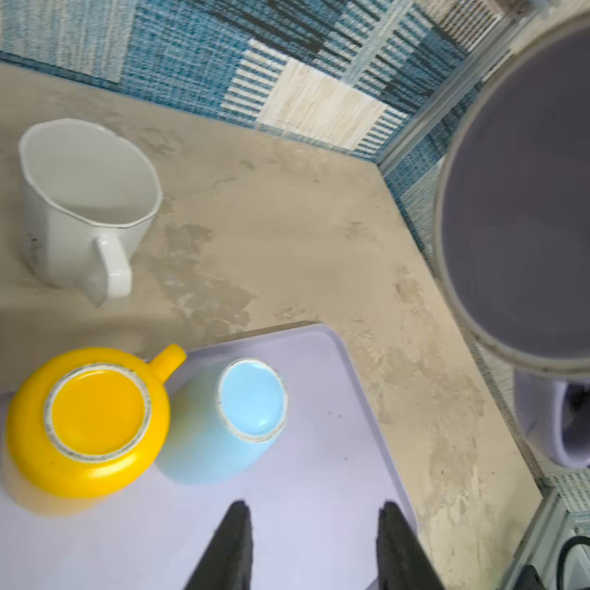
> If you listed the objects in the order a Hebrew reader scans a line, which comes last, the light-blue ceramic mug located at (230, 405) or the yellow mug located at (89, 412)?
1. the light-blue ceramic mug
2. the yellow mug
2.
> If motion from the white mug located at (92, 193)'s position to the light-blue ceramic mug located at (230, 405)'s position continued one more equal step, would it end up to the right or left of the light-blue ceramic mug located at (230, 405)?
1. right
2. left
1.
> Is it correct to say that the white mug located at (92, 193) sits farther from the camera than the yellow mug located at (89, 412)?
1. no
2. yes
2.
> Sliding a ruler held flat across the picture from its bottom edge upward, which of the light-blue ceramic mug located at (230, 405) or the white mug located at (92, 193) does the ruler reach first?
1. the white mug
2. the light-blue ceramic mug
2.
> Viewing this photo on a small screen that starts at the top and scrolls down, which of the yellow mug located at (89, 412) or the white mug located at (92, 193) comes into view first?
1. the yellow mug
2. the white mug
2.
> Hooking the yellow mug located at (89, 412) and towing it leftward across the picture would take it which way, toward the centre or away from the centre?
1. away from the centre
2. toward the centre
1.
